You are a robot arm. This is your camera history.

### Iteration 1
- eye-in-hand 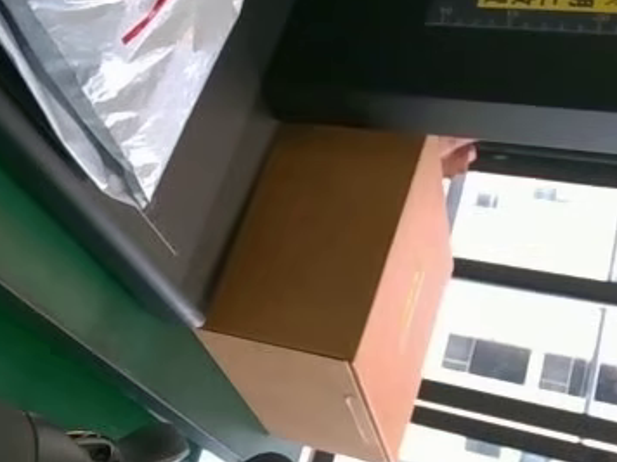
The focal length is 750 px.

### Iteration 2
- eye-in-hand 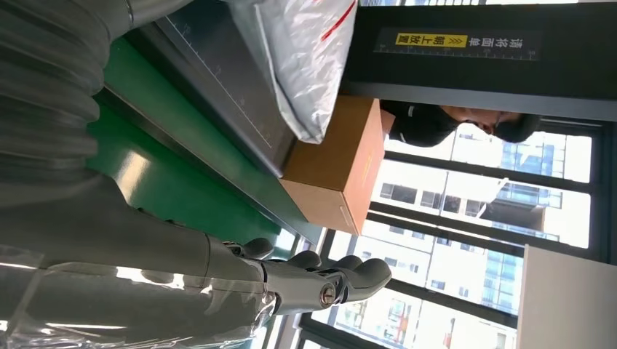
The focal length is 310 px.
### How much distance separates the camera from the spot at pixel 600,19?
Close to 0.372 m.

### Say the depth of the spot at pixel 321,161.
0.476 m from the camera.

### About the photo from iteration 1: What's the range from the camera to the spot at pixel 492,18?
I'd estimate 0.450 m.

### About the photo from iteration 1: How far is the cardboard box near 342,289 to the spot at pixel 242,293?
Estimated: 0.062 m.

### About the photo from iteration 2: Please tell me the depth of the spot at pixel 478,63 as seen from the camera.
I'd say 0.403 m.

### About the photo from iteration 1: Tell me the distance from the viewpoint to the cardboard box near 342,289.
Looks like 0.459 m.

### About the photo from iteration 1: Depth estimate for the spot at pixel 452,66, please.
The camera is 0.441 m from the spot at pixel 452,66.

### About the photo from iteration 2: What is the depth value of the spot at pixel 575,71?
I'd estimate 0.365 m.

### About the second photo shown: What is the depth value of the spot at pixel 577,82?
The depth is 0.361 m.

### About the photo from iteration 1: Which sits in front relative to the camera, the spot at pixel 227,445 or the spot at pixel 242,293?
The spot at pixel 242,293 sits closer.

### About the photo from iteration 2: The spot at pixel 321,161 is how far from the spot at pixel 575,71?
Roughly 0.329 m in a straight line.

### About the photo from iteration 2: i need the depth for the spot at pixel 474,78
Around 0.398 m.

